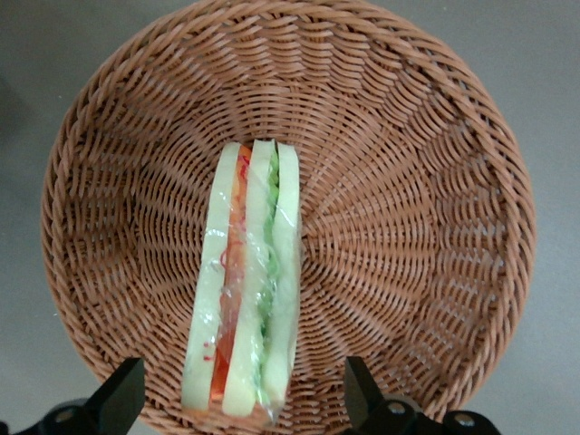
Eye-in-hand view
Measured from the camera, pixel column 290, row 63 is 8.6 in away.
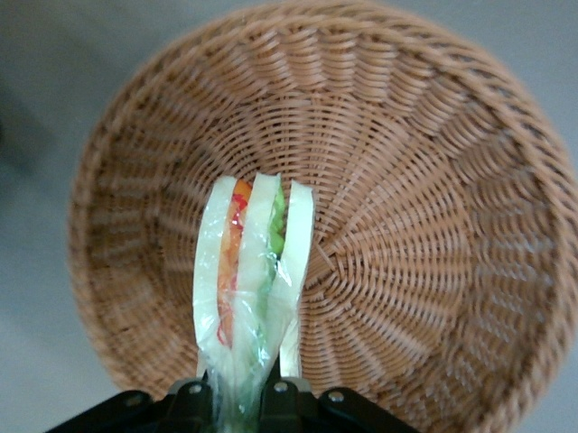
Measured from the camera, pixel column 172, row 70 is 7.2 in away.
